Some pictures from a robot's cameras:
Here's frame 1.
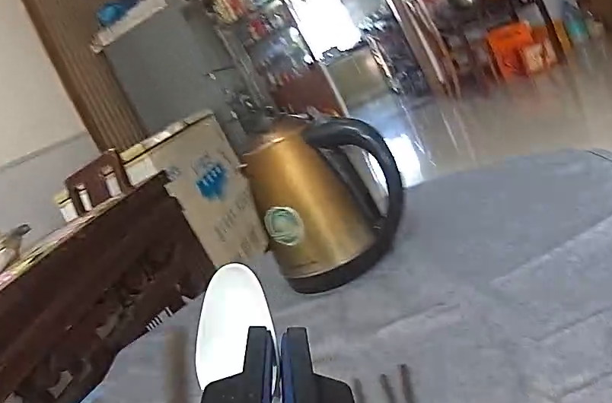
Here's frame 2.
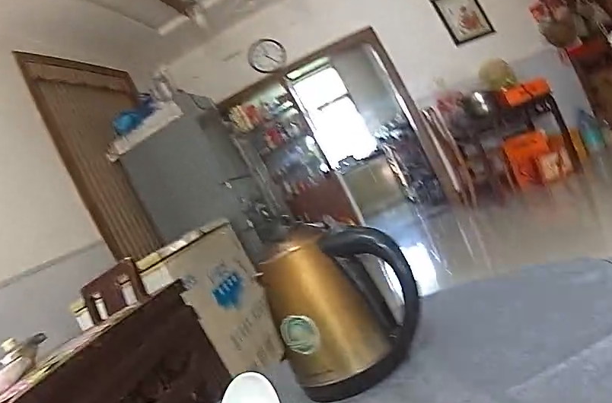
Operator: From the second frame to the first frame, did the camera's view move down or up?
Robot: down
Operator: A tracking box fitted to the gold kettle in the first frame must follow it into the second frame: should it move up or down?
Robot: down
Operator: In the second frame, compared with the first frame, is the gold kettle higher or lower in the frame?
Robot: lower
